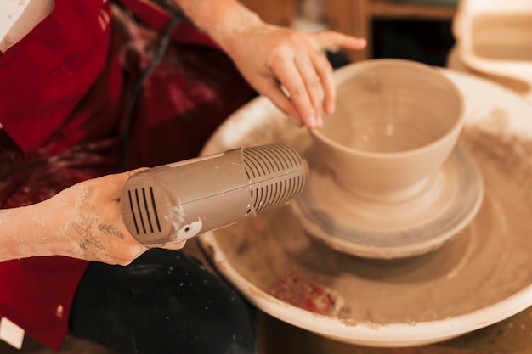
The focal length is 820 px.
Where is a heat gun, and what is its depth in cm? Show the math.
Position in the image: (209, 193)
Edge pixels: (122, 216), (306, 165)
Size in the image = sqrt((306 - 122)^2 + (216 - 165)^2) = 191 px
Physical size ≈ 20.0 cm
Depth = focal length * physical size / size in the image = 820 * 20.0 / 191 = 85.9 cm
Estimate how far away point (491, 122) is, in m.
1.219
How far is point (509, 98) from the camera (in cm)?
119.9
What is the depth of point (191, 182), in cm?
84.5
